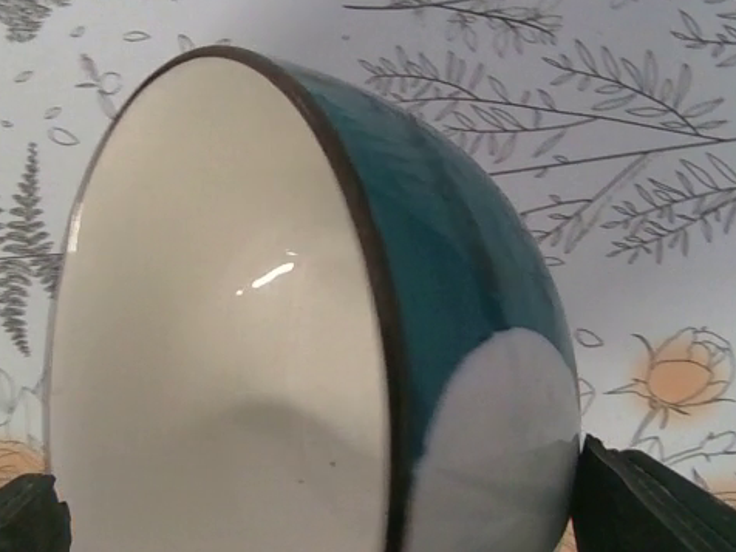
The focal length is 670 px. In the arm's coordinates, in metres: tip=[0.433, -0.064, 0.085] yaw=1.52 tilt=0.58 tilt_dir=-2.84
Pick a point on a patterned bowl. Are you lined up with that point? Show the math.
Patterned bowl: pixel (258, 291)
Where the gripper would land: (384, 437)
Error right in the picture ≈ -0.019 m
Error up in the picture ≈ 0.034 m
Picture right, in the arm's axes = (cos(yaw), sin(yaw)) = (cos(1.52), sin(1.52)) = (0.051, 0.999)
Picture up, in the arm's axes = (-sin(yaw), cos(yaw)) = (-0.999, 0.051)
Move = error right × picture right + error up × picture up = -0.019 × (0.051, 0.999) + 0.034 × (-0.999, 0.051) = (-0.035, -0.017) m
Goal = tip + move = (0.433, -0.064) + (-0.035, -0.017) = (0.398, -0.081) m
Distance to move = √((-0.035)² + (-0.017)²) = 0.039 m
Lined up (within 0.02 m)? 0.039 ≥ 0.02, so no
